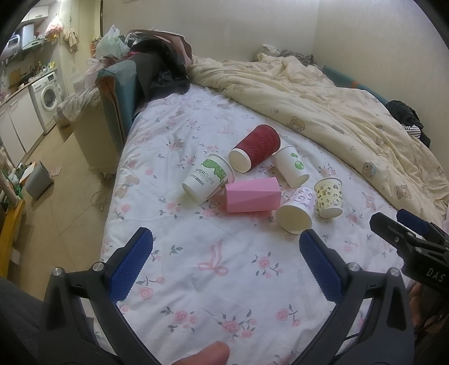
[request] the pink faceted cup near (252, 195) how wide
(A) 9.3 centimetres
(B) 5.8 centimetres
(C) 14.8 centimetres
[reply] (B) 5.8 centimetres
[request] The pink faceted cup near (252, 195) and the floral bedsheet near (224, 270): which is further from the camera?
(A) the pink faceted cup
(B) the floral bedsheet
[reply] (A) the pink faceted cup
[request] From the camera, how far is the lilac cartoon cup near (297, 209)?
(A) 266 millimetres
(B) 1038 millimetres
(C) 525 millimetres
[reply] (A) 266 millimetres
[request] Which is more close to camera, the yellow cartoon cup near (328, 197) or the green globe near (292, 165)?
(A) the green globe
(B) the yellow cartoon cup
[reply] (B) the yellow cartoon cup
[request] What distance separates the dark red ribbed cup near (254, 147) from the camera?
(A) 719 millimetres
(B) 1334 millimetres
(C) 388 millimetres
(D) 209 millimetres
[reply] (C) 388 millimetres
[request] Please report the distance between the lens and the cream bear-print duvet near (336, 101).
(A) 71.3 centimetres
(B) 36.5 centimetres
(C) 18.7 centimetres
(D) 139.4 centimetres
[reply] (A) 71.3 centimetres
